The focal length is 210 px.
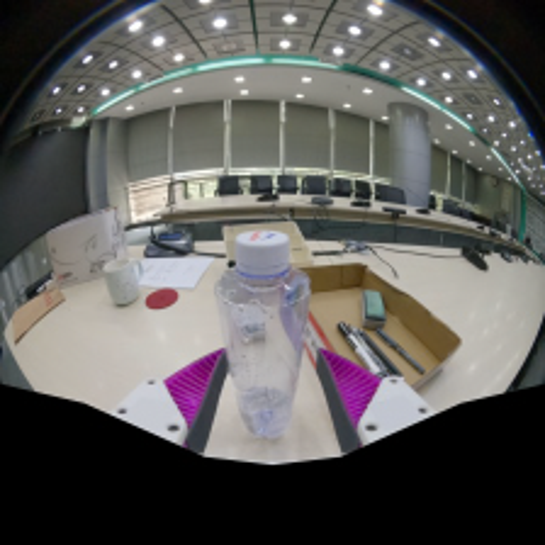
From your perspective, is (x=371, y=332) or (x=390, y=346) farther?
(x=371, y=332)

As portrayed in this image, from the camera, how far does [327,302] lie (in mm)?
476

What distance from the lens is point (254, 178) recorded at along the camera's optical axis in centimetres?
463.3

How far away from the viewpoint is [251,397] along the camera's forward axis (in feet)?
0.478

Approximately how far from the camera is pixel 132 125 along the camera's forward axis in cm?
345.9

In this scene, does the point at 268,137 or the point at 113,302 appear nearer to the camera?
the point at 113,302

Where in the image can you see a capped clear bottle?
(261, 329)

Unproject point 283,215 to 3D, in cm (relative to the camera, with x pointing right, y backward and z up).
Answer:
(8.5, -184.5, 49.8)

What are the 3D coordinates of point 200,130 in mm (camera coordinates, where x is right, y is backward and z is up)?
(-1778, -4093, 3435)

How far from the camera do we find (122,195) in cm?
392.8

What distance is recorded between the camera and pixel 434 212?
2.242 m

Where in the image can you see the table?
(98, 354)

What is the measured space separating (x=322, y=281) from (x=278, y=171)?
5162 mm

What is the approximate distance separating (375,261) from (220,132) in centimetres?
515.2

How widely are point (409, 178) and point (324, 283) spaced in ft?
14.443

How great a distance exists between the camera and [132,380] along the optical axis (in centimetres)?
25.4

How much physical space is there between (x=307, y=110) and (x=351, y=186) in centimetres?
239.1

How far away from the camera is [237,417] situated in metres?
0.230

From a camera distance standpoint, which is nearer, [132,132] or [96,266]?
[96,266]
